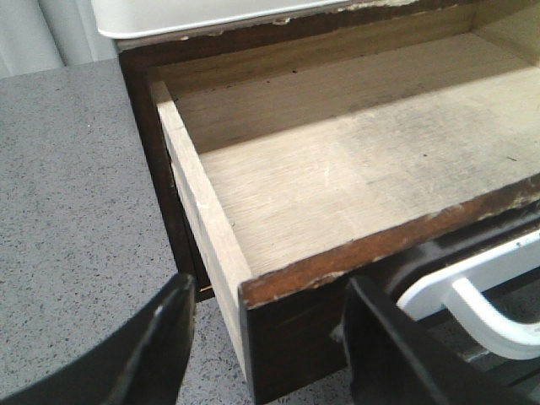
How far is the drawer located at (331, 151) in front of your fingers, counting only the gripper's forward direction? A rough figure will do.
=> 164 millimeters.
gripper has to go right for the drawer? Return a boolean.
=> True
